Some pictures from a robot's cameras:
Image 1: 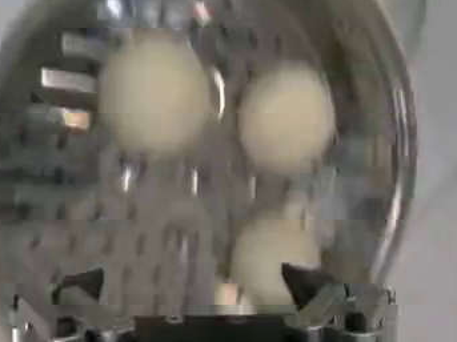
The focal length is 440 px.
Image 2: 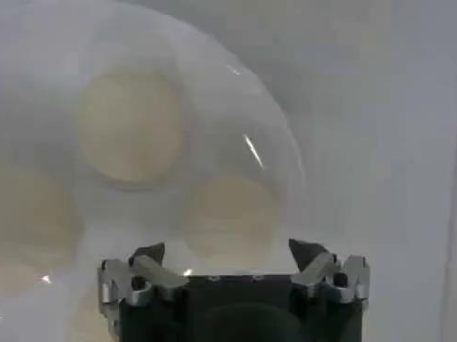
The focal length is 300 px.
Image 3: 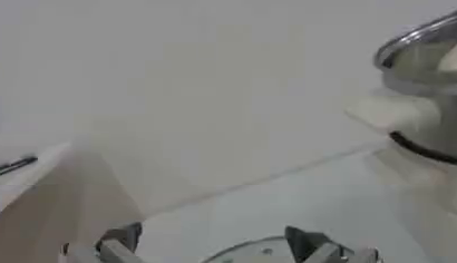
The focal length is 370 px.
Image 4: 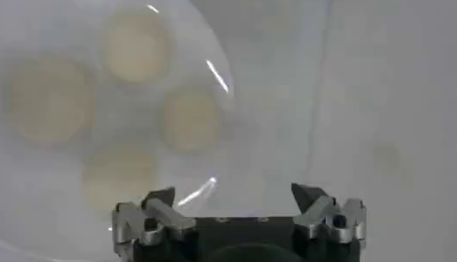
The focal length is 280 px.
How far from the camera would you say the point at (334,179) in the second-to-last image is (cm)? 64.2cm.
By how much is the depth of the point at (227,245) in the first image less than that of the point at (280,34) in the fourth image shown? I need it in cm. 14.0cm.
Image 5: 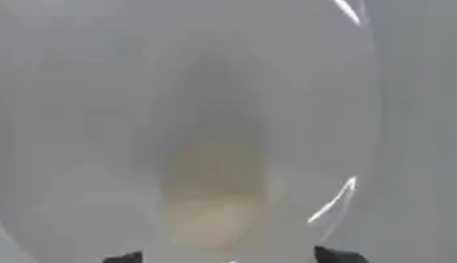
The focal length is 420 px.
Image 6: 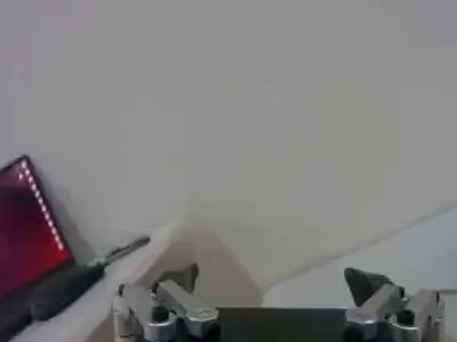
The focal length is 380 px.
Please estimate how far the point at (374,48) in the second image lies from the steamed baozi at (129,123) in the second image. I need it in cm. 25.3cm.
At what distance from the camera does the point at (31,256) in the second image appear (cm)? 20.4cm.
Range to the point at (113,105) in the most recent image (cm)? 71.9cm.
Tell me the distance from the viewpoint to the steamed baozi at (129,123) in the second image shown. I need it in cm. 22.6cm.
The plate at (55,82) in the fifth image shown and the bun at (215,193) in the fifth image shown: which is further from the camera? The bun.
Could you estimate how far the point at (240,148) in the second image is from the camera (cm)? 24.8cm.
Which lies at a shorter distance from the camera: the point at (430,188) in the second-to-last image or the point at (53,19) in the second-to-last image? The point at (53,19) in the second-to-last image.
